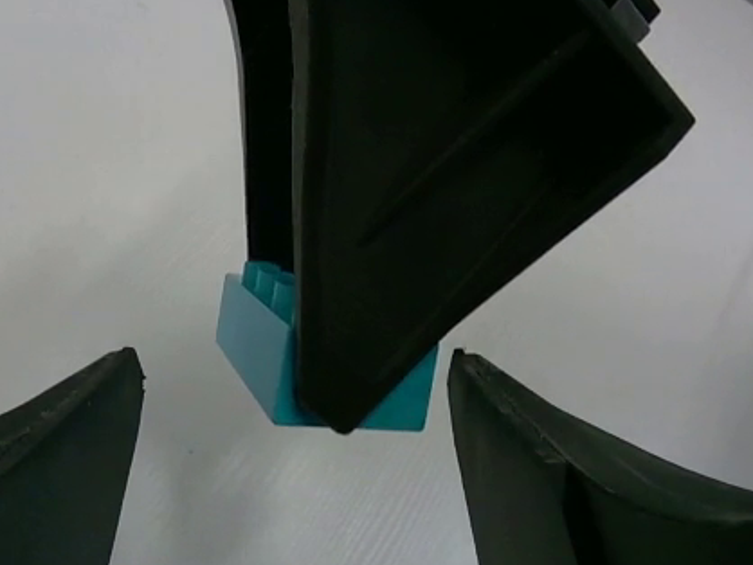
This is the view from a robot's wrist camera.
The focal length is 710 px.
From the fingertips, the distance to the small teal plastic brick at (254, 326) comes to 0.012 metres.
